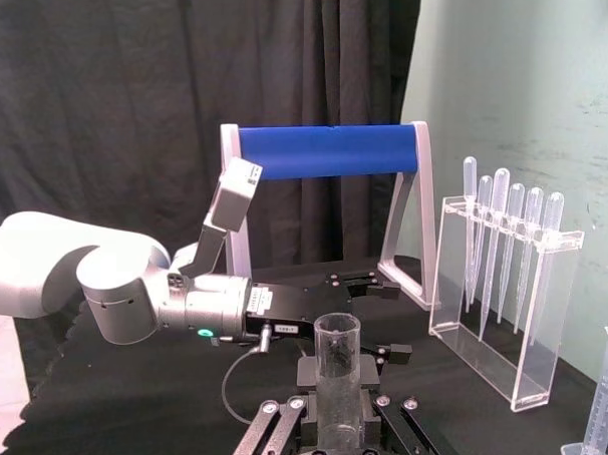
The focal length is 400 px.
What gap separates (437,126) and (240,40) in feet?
2.060

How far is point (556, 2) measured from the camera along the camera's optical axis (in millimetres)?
756

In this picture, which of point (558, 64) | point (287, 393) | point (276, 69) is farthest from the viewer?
point (276, 69)

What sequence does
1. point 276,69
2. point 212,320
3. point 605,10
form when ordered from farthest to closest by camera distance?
1. point 276,69
2. point 605,10
3. point 212,320

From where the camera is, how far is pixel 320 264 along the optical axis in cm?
78.3

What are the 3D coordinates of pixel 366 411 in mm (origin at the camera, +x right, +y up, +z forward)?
(23, -68, 145)

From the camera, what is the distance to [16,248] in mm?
336

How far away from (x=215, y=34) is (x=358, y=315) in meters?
0.881

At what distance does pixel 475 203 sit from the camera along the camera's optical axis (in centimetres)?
46.4

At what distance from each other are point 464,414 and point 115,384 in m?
0.386

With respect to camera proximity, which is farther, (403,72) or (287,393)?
(403,72)

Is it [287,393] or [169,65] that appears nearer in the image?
[287,393]

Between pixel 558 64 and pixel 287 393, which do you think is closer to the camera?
pixel 287 393

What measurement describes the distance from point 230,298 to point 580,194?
717 millimetres

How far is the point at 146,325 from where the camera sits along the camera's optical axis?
35.3 cm

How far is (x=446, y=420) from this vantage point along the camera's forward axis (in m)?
0.390

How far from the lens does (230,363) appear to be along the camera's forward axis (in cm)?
49.0

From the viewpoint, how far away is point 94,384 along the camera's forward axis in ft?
1.505

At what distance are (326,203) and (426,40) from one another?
623 millimetres

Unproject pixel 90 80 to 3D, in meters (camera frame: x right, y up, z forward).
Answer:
(-0.572, 0.395, 1.067)

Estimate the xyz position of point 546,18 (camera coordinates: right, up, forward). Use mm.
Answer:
(490, 423, 782)

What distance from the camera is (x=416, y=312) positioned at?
59.6 centimetres

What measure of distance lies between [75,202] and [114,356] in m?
0.796
